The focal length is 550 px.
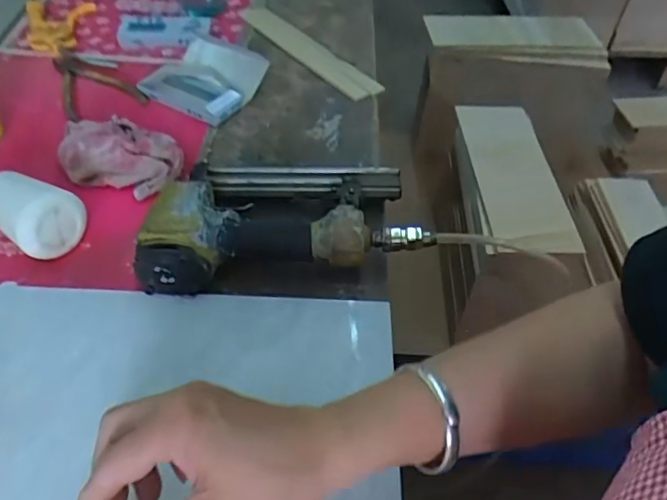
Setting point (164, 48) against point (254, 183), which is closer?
point (254, 183)

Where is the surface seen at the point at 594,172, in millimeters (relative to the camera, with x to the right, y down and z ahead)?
(526, -156, 1098)

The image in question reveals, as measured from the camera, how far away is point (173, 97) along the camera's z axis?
671 mm

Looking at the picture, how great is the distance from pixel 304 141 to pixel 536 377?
412mm

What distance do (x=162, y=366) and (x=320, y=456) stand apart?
0.203 meters

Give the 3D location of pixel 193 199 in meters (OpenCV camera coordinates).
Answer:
(-0.124, -0.045, 0.485)

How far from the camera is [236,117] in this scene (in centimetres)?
67.0

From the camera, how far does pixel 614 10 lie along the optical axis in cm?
173.1

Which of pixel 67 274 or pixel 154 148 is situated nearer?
pixel 67 274

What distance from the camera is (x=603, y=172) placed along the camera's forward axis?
109.9cm

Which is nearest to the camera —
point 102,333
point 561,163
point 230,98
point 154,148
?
point 102,333

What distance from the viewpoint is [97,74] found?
2.294 feet

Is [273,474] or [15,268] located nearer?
[273,474]

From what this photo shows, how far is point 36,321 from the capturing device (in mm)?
443

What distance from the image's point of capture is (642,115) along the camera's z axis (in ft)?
3.302

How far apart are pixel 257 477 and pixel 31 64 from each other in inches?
27.50

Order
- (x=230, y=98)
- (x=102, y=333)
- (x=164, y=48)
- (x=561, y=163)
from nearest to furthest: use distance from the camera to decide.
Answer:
1. (x=102, y=333)
2. (x=230, y=98)
3. (x=164, y=48)
4. (x=561, y=163)

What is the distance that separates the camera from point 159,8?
2.679 ft

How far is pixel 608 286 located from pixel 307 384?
0.764 ft

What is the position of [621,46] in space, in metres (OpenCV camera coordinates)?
(0.980, -0.693, 1.850)

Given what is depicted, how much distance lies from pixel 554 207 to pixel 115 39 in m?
0.646

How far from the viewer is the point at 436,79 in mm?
887

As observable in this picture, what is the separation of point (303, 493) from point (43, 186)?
0.399 metres
